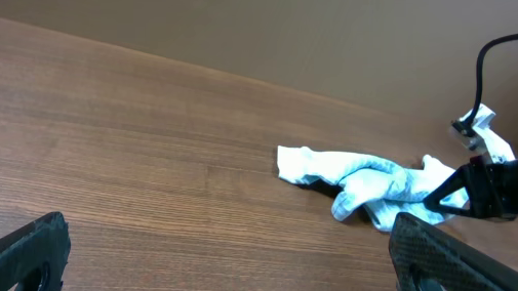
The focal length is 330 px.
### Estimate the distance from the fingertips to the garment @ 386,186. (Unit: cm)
roughly 34.5 cm

